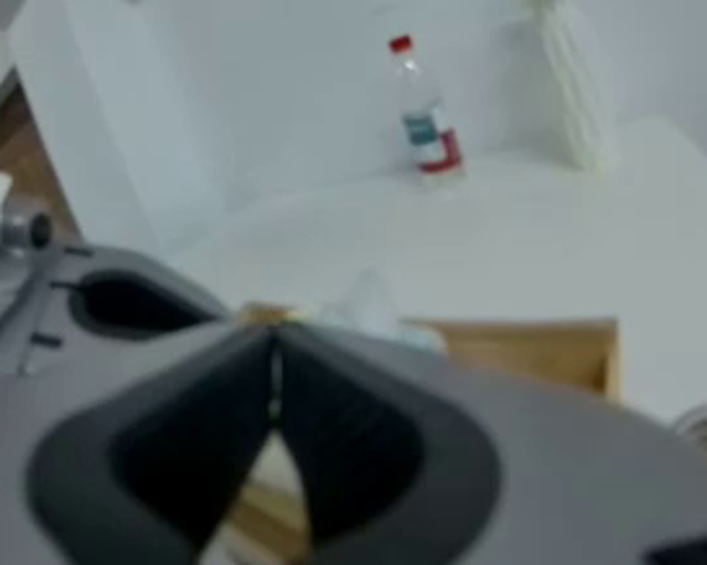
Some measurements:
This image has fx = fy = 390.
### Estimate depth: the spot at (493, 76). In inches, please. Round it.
22 in

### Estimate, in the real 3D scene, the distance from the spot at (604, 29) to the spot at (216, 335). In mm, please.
648 mm

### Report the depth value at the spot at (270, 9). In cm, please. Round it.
59 cm

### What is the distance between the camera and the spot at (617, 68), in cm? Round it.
48 cm

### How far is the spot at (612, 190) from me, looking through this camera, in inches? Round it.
16 in

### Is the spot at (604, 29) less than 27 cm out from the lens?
nope

